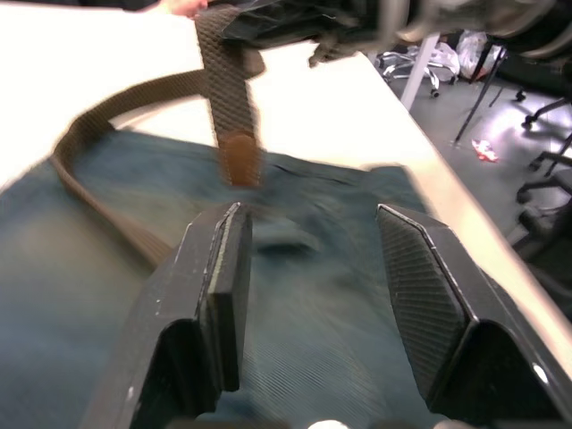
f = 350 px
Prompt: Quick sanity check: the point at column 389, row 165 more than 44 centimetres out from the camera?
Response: No

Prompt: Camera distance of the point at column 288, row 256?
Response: 22.7 centimetres

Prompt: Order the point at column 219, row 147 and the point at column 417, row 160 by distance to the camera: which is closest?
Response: The point at column 219, row 147

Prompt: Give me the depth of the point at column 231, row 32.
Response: 22.2 centimetres

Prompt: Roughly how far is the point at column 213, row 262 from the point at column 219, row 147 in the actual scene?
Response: 17.0 centimetres

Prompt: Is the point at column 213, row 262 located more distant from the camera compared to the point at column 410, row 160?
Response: No

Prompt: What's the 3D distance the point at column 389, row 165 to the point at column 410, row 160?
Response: 3.4 centimetres

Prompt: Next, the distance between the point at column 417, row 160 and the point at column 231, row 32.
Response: 22.7 centimetres

